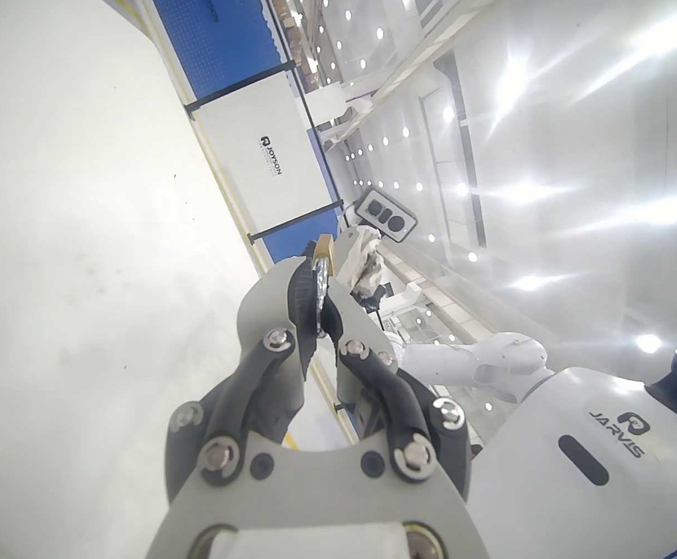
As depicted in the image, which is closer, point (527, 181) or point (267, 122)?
point (267, 122)

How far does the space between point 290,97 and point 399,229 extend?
9.186 feet

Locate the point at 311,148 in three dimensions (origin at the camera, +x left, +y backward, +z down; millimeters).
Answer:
(280, -2692, -1336)

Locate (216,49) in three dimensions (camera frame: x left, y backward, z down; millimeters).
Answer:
(1093, -2240, -2066)

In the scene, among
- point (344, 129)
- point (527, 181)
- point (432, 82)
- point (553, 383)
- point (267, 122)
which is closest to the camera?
point (553, 383)

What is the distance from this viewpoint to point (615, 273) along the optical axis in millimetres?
3713

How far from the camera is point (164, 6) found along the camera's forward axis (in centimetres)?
205.3

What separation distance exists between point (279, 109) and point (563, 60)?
12.585 feet

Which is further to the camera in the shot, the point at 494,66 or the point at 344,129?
the point at 344,129

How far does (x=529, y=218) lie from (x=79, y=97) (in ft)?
19.13

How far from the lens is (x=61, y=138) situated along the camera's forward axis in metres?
0.20

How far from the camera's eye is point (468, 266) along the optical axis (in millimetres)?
6584

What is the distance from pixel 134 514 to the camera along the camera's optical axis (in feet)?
0.52

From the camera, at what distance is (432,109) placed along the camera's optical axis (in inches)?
228.25

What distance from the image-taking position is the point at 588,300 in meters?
4.23

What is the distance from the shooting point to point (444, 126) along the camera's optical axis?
5.66 metres

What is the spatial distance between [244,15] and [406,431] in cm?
324.7

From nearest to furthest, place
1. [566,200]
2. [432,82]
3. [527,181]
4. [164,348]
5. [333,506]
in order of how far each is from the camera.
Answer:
[333,506] → [164,348] → [566,200] → [527,181] → [432,82]

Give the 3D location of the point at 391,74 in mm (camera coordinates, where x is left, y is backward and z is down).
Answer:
(-1238, -6055, -4729)

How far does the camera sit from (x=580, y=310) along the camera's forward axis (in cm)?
440.6

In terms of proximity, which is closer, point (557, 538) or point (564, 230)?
point (557, 538)

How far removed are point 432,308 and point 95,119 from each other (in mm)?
8000

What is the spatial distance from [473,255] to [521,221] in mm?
1544
